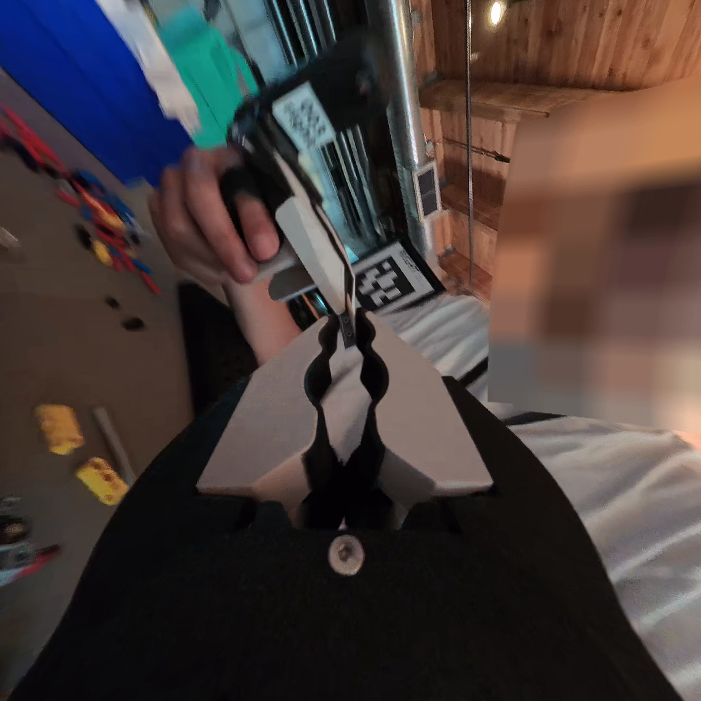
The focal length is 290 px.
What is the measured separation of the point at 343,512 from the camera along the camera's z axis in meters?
0.274

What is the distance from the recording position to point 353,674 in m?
0.038

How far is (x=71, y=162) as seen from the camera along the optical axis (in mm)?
278

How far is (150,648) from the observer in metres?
0.040

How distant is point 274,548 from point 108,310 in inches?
9.52

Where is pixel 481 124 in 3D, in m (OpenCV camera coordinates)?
(1.505, -2.593, 3.371)

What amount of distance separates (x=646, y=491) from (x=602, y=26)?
328.6cm

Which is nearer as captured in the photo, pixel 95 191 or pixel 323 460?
pixel 323 460

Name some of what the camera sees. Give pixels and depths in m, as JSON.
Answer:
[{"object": "grey rod", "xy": [114, 440], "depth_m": 0.161}]

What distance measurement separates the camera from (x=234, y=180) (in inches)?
6.51

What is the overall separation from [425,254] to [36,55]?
4.823 meters

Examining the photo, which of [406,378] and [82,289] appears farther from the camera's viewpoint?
[82,289]

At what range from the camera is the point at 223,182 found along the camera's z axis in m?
0.169

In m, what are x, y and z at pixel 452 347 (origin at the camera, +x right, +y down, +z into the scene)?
(0.149, -0.005, 0.428)

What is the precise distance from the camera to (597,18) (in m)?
2.031

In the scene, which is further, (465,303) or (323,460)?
(465,303)

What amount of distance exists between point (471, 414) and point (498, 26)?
161.95 inches

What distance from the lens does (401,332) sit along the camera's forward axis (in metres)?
0.475
